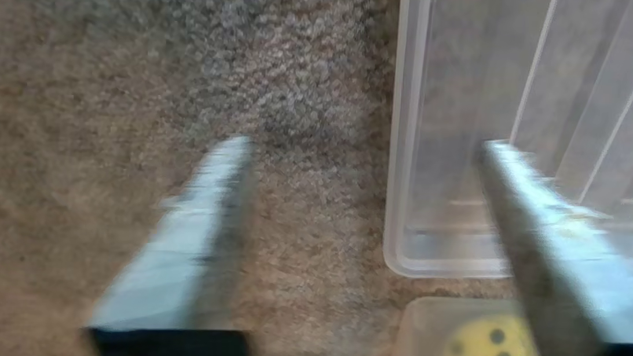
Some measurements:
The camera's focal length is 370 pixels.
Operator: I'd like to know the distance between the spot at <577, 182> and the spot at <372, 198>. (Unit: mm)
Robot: The distance separating the spot at <577, 182> and the spot at <372, 198> is roughly 80 millimeters.
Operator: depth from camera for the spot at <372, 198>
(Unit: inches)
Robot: Along the camera's viewing axis, the spot at <372, 198> is 6.1 inches out.
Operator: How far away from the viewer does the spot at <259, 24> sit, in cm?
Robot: Relative to the camera, the spot at <259, 24> sits at a depth of 11.7 centimeters.
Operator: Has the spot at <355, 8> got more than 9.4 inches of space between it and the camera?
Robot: No
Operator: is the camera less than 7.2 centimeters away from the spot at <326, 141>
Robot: No
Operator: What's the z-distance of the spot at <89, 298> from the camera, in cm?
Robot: The spot at <89, 298> is at a depth of 21.4 centimeters.
